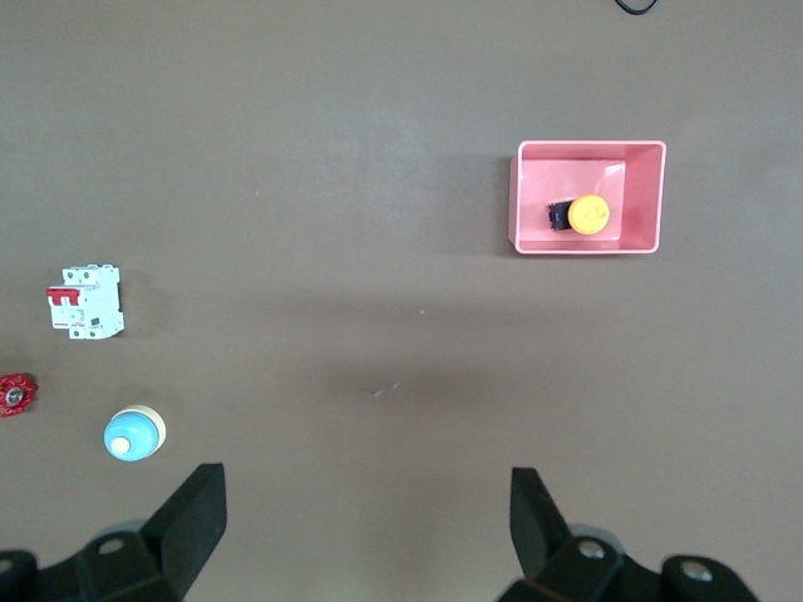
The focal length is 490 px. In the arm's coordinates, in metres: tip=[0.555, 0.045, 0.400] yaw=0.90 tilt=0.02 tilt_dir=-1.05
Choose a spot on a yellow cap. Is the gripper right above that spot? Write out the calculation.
Yellow cap: at (590, 212)
Spot straight below the gripper: (395, 306)
Offset right in the picture ~ 0.190 m
Offset up in the picture ~ 0.102 m
Picture right, in the arm's axes = (cos(yaw), sin(yaw)) = (cos(0.90), sin(0.90)) = (0.622, 0.783)
Picture up, in the arm's axes = (-sin(yaw), cos(yaw)) = (-0.783, 0.622)
Move = offset right * picture right + offset up * picture up = 0.190 * (0.622, 0.783) + 0.102 * (-0.783, 0.622) = (0.038, 0.212) m
Target = tip + move = (0.555, 0.045) + (0.038, 0.212) = (0.593, 0.257) m
Length of the move = sqrt(0.038**2 + 0.212**2) = 0.215 m
Lined up (within 0.02 m)? 0.215 >= 0.02, so no
